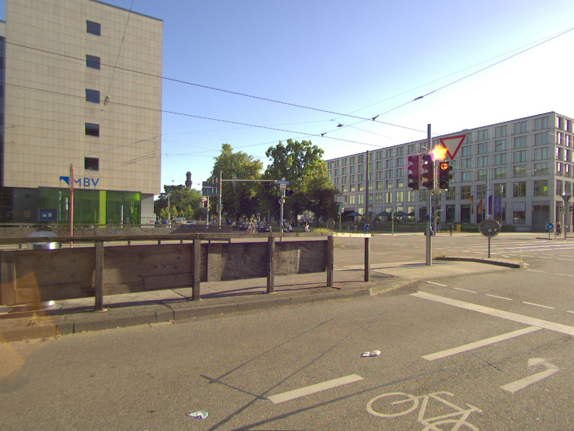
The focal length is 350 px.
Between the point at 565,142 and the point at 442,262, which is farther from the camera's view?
the point at 565,142

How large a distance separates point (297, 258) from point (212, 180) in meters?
29.1

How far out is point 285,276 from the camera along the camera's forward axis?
8.19 meters

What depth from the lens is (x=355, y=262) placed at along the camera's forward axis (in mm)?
11668

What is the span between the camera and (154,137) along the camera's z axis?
38219 millimetres

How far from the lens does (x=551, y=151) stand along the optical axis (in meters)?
72.8

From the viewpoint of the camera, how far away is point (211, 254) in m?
5.83

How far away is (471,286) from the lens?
8.20 meters

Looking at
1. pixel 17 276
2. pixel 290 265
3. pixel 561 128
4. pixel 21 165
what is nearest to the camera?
pixel 17 276

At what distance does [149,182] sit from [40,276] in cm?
3555

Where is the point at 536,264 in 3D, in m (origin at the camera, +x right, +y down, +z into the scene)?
(8.20, 1.55, 12.11)

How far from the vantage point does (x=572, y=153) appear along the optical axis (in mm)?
79069

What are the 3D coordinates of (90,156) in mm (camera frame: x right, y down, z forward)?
(-21707, -6210, 37836)

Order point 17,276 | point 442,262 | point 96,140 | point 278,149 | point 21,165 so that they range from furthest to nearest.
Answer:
1. point 278,149
2. point 96,140
3. point 21,165
4. point 442,262
5. point 17,276

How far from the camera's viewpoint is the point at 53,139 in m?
32.9

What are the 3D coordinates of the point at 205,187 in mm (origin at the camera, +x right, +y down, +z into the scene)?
(-8120, -2671, 34384)

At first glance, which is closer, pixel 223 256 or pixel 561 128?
pixel 223 256

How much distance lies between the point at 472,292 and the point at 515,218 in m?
82.9

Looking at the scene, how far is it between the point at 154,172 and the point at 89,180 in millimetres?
6439

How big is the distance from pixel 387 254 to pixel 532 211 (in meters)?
75.9

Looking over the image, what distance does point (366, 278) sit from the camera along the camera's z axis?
8.25 meters

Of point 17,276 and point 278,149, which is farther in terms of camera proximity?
point 278,149

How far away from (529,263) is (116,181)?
35.6 meters
